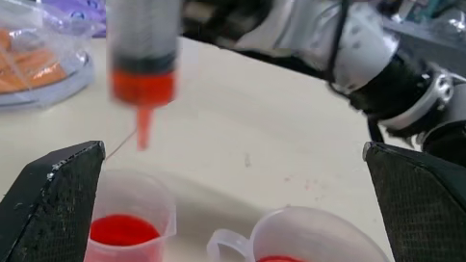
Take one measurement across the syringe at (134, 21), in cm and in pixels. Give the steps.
Real span ≈ 3.7 cm
Edges: (107, 21), (179, 21)
Span in the image = 179 − 107 = 72 px
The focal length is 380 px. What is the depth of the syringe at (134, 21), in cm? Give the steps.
Depth = focal length × real span / span in the image = 380 × 3.7 / 72 = 19.5 cm
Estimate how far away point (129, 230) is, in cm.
28.7
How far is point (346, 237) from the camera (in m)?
0.258
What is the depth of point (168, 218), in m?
0.276
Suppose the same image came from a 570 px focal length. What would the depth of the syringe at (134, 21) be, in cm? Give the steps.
Depth = focal length × real span / span in the image = 570 × 3.7 / 72 = 29.3 cm
